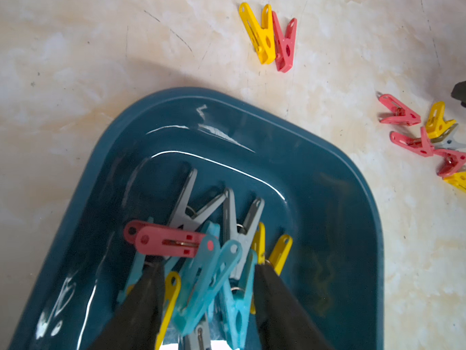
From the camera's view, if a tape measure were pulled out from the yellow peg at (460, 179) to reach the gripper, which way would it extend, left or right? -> left
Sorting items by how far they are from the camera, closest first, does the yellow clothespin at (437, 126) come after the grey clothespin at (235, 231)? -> yes
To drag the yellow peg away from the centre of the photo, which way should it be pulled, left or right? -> right
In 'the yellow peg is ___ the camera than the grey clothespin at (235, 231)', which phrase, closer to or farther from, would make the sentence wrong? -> closer to
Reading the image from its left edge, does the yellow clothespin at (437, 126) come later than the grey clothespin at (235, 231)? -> yes
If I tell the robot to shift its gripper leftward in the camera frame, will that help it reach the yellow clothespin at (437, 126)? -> no
